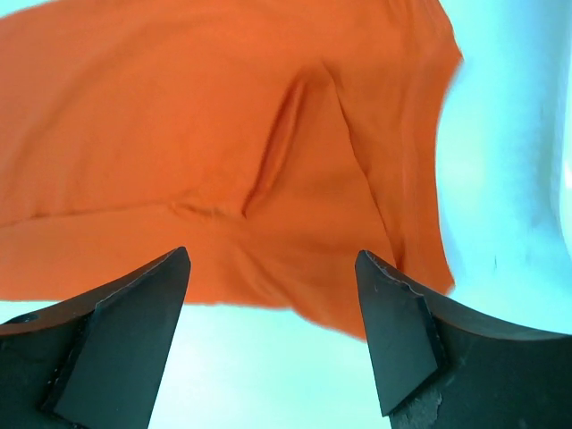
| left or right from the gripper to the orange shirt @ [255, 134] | left |
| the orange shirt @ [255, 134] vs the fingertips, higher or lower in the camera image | higher |
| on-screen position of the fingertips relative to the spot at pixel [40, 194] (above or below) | below |
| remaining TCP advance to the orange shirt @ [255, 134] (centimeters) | 17.5 |
